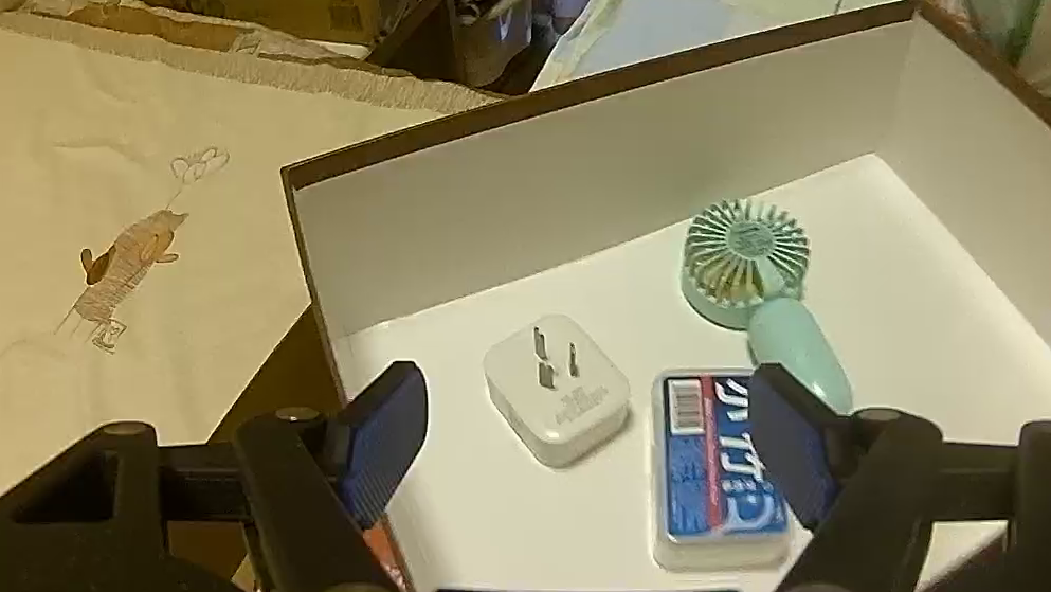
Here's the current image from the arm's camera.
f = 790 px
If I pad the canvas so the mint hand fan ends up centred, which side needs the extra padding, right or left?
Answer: right
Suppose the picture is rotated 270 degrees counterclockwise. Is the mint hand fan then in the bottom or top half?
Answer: bottom
